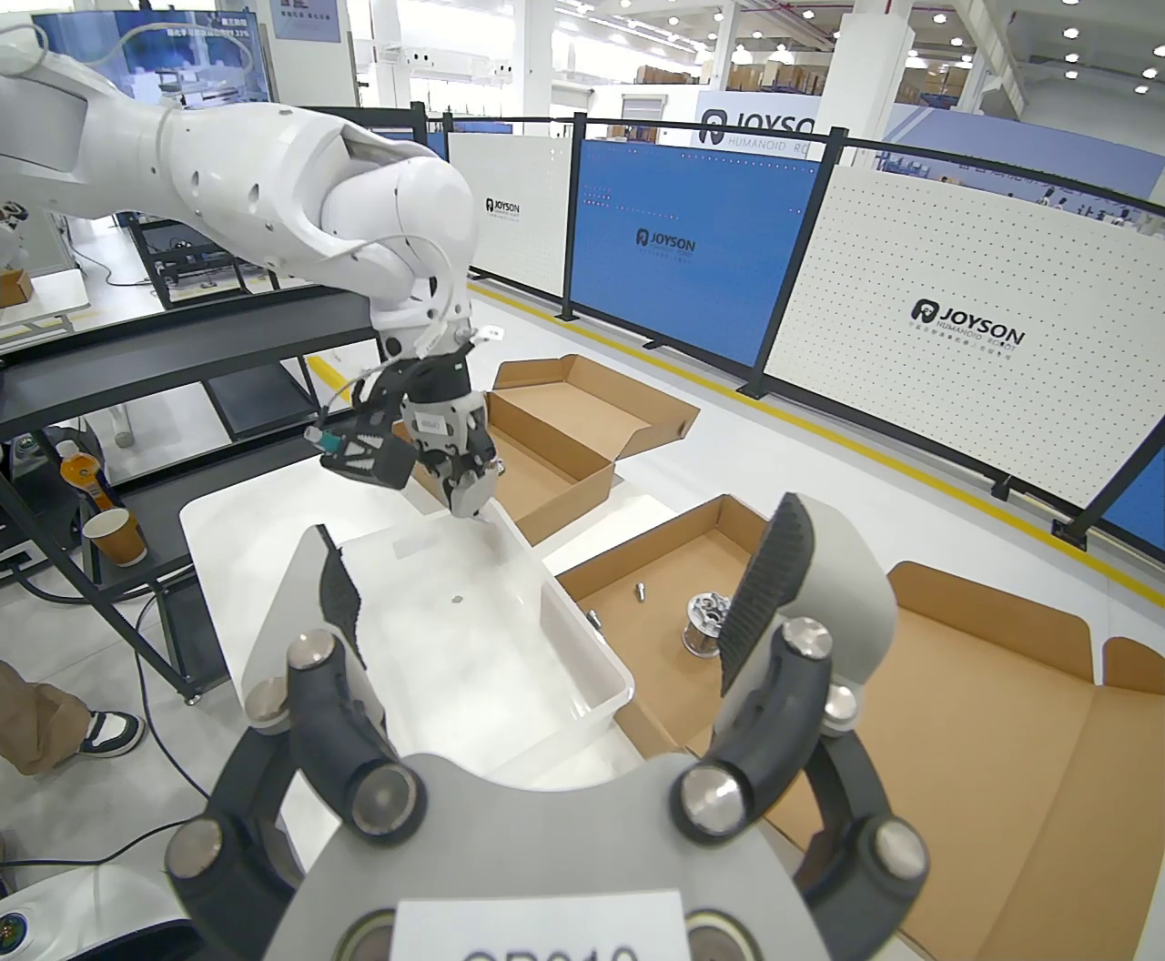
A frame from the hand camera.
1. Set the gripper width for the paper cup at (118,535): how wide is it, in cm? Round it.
Somewhere near 11 centimeters.
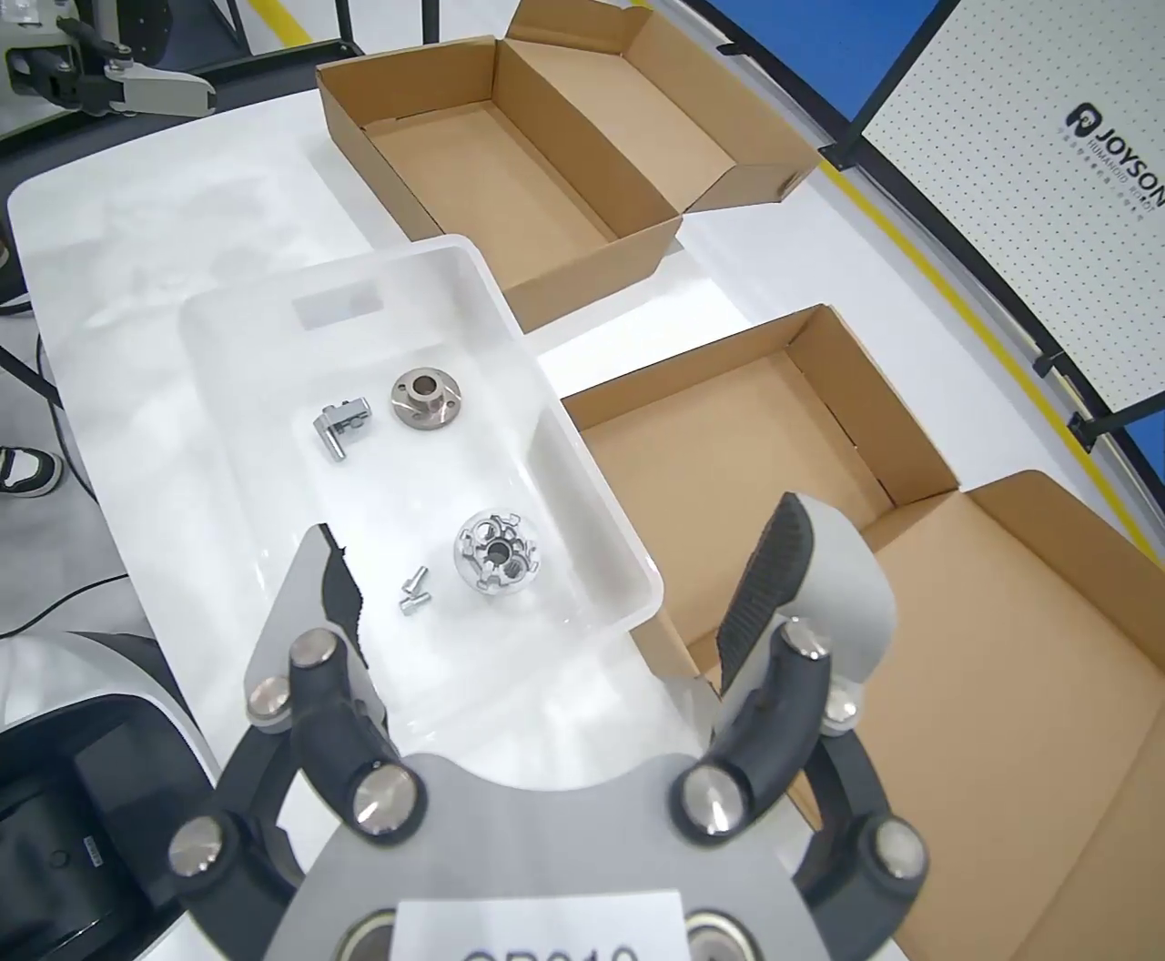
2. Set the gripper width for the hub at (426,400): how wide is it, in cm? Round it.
Somewhere near 6 centimeters.
